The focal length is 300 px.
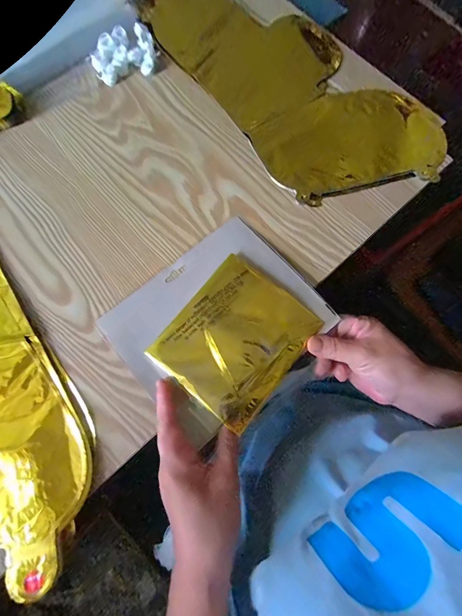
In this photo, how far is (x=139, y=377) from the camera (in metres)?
0.296

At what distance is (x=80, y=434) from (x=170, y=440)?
0.094 meters

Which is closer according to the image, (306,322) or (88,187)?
(306,322)

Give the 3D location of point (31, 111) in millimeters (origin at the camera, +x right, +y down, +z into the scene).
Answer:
(-252, -248, 385)

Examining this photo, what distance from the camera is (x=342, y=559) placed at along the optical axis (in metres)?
0.170

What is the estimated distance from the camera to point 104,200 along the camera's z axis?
355mm

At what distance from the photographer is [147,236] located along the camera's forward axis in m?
0.344

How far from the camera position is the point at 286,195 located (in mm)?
362

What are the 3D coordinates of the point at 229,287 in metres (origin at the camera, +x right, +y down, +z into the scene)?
(-0.001, -0.021, 0.315)

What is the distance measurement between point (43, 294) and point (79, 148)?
191 millimetres

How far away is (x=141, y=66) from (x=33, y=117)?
0.154 metres

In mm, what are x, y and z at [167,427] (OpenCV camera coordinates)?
(-54, 102, 260)

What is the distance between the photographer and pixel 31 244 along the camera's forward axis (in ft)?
1.106

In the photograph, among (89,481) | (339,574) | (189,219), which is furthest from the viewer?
(189,219)

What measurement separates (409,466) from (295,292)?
0.175 metres

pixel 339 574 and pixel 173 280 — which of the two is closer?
pixel 339 574

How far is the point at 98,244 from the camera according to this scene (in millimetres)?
340

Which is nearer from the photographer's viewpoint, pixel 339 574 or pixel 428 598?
pixel 428 598

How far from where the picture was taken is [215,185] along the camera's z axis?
365 mm

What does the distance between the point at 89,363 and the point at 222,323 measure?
0.139 m

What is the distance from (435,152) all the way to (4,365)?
21.46 inches

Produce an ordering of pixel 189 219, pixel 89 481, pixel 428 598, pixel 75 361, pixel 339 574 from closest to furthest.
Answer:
pixel 428 598, pixel 339 574, pixel 89 481, pixel 75 361, pixel 189 219

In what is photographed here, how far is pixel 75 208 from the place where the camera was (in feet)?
1.152
